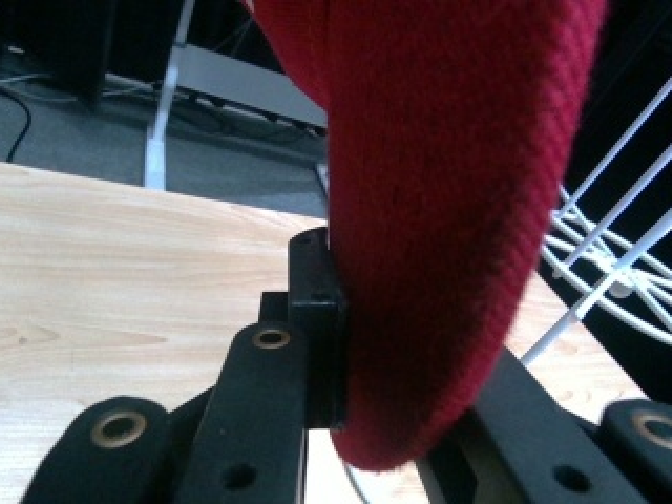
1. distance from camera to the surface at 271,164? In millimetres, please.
Looks like 1862 millimeters.
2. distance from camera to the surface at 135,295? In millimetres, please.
Looks like 342 millimeters.
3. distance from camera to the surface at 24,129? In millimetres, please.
Looks like 1340 millimeters.
